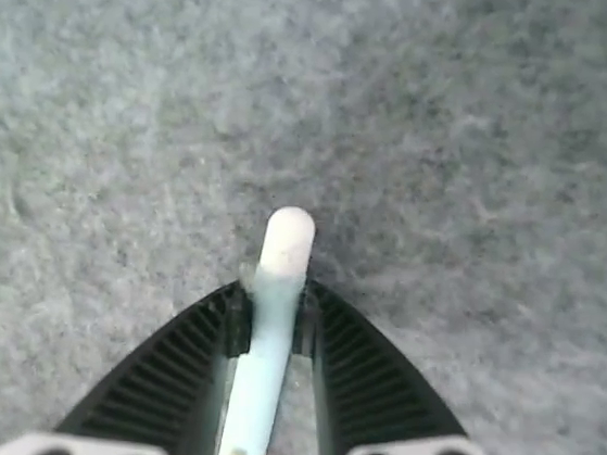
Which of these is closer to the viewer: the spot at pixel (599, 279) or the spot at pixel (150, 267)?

The spot at pixel (599, 279).

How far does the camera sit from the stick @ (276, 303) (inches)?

4.6 inches.

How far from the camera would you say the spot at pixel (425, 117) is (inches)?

4.3 inches.

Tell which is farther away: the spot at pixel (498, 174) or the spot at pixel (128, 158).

The spot at pixel (128, 158).

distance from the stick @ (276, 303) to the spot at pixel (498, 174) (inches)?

2.3 inches.

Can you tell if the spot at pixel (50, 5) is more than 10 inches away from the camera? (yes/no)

No.

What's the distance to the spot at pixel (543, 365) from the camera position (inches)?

4.4 inches.

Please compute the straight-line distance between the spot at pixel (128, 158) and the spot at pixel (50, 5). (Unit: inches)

1.8 inches.

